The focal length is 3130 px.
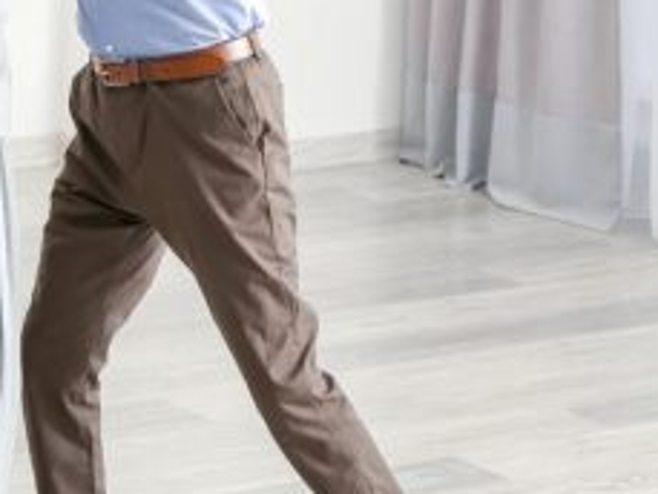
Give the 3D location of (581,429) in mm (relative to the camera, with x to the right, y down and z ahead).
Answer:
(435, 314, 5461)

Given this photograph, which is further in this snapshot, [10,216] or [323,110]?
[323,110]

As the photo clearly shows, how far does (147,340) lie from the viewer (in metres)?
5.94

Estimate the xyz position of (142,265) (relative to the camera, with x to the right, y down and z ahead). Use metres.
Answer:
(-0.25, 0.03, 4.21)

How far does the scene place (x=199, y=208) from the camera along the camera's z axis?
402cm

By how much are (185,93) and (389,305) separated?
2273 millimetres

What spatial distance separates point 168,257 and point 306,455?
2.47 m

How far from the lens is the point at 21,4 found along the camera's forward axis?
7.25m

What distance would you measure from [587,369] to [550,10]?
54.0 inches

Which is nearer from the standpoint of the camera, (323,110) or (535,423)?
(535,423)

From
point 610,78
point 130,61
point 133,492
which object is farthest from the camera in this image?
point 610,78

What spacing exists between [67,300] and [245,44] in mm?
427

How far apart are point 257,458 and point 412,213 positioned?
1.84m

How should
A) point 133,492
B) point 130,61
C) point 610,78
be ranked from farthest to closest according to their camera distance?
point 610,78, point 133,492, point 130,61

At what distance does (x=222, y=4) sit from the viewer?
4012mm

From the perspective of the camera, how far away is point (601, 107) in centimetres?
696

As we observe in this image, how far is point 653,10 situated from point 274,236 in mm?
2934

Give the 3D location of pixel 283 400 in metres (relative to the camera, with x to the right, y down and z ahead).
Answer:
(-0.06, 0.20, 4.09)

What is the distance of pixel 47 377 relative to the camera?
13.7ft

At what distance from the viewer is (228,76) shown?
402cm

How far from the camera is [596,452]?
17.5ft

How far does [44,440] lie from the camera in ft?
13.8
